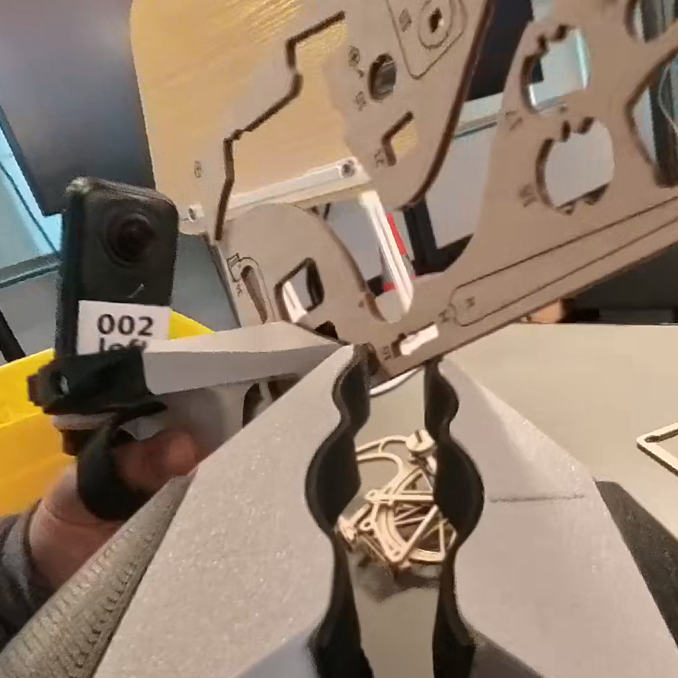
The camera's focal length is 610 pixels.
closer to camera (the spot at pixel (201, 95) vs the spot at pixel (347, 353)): spot at pixel (347, 353)
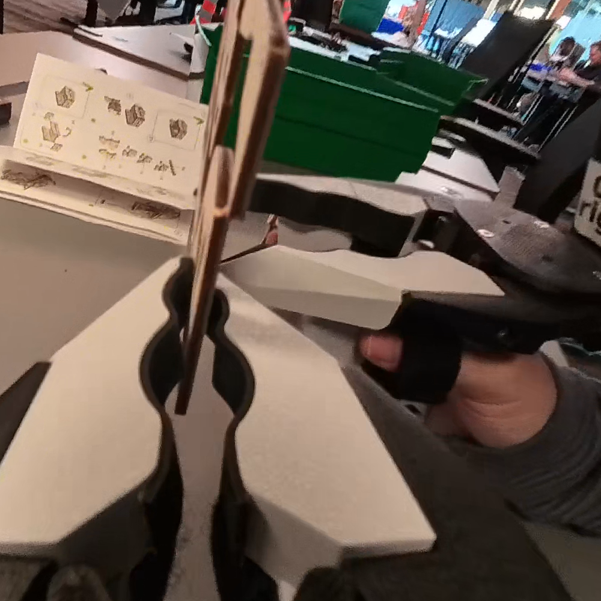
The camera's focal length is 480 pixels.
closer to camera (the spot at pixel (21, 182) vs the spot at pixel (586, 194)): spot at pixel (586, 194)
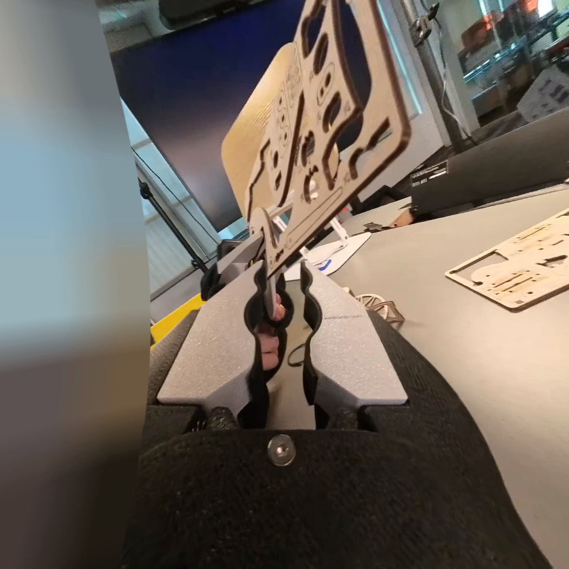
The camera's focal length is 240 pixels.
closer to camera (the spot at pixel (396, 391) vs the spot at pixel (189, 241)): spot at pixel (396, 391)
